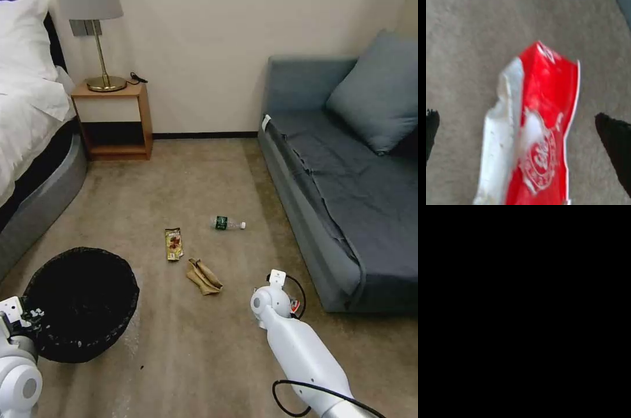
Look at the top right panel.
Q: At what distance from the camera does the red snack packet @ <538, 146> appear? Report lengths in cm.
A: roughly 15.3 cm
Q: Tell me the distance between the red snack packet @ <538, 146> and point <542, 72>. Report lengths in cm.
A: roughly 4.8 cm
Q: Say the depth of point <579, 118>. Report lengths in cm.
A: roughly 21.9 cm
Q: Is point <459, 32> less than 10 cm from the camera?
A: no
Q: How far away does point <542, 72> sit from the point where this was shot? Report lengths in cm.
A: roughly 16.9 cm
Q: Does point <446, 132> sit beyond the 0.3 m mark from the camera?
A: no
